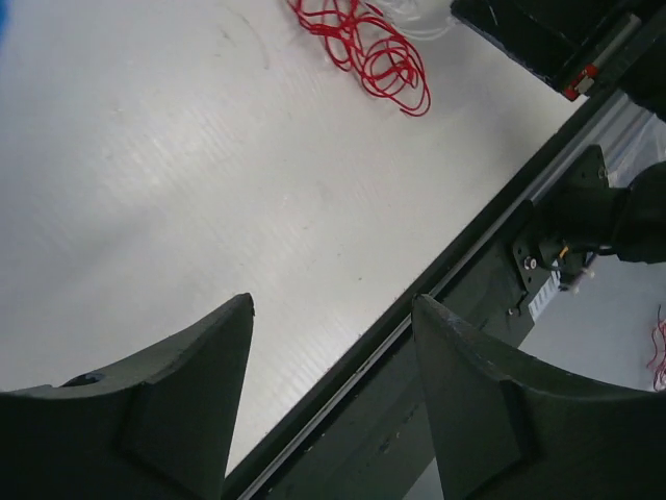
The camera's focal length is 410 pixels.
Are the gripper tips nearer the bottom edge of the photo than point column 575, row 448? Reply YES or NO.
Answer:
NO
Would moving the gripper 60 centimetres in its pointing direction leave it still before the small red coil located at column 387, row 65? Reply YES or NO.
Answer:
NO
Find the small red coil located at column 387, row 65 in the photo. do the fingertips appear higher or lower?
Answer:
lower
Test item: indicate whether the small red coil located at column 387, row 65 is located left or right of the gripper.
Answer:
right
